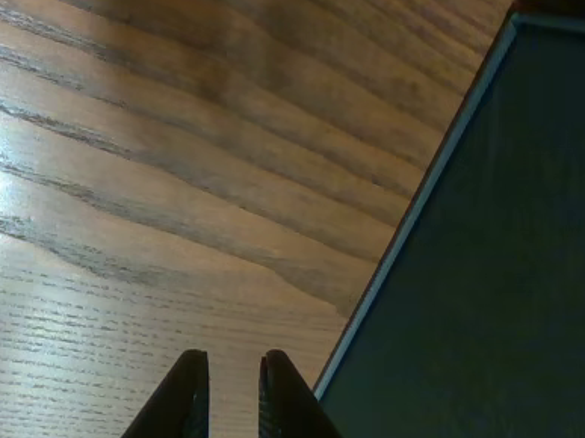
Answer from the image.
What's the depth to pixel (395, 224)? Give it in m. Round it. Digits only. 0.17
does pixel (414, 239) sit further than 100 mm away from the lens Yes.
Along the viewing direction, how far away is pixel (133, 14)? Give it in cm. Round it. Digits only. 11
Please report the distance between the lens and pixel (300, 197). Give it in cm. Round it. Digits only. 15
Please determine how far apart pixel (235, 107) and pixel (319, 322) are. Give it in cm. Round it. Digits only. 9
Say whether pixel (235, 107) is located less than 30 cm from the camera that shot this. Yes.
